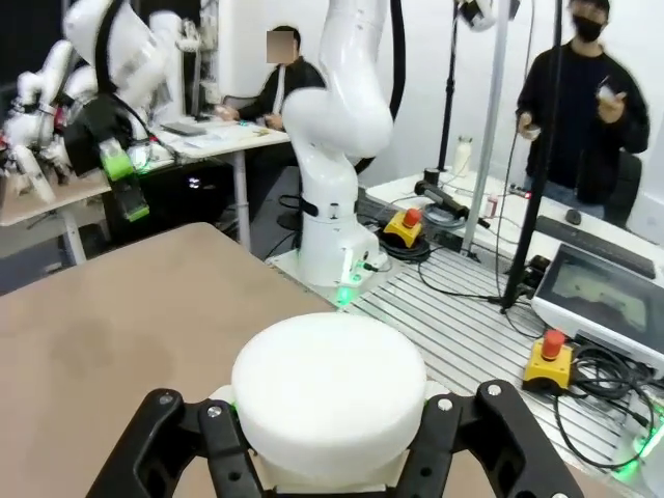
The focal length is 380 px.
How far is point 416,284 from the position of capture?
0.824m

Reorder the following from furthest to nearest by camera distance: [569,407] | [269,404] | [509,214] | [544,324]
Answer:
[509,214] > [544,324] > [569,407] > [269,404]

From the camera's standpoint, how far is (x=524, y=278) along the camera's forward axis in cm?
79.7

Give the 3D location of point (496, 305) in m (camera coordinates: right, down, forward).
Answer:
(0.363, 0.108, 0.764)

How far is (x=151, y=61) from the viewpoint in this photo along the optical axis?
1.415 feet

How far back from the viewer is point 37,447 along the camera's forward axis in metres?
0.284

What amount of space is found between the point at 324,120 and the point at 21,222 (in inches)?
149.84

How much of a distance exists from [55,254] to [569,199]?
3219 mm

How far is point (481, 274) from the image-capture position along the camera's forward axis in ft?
2.843

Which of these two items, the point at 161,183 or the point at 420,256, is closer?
the point at 420,256

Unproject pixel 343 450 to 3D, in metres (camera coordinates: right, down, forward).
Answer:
(0.003, 0.046, 0.080)

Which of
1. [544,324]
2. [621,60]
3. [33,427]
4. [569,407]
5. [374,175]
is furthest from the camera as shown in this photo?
[374,175]

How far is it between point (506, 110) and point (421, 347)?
2.011 meters

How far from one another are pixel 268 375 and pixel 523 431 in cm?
7.2

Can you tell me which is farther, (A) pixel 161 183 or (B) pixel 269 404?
(A) pixel 161 183

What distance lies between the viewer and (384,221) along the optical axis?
3.162 feet

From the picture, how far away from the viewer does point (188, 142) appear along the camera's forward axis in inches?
68.25

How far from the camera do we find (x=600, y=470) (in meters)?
0.399

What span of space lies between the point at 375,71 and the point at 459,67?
6.706ft

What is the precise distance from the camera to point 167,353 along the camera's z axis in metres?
0.439

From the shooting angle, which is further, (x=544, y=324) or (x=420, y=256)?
(x=420, y=256)

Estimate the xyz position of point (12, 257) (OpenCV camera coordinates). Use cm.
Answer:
(-257.4, 1.4, 226.2)

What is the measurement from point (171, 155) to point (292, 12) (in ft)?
7.910
